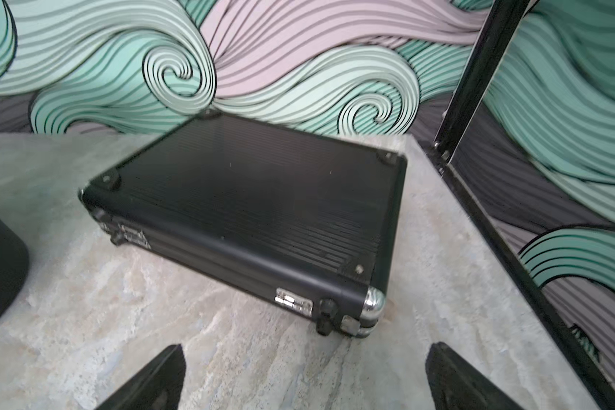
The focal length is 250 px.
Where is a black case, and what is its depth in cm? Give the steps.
Position in the image: (247, 204)
Edge pixels: (89, 180), (392, 251)
Span in pixels = √((392 - 89)² + (251 - 180)²) = 311 px
Physical span ≈ 29.3 cm
Distance = focal length × physical span / span in pixels = 250 × 29.3 / 311 = 23.6 cm
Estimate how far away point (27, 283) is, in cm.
23.3
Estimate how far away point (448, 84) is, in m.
0.427
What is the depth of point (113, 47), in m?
0.380
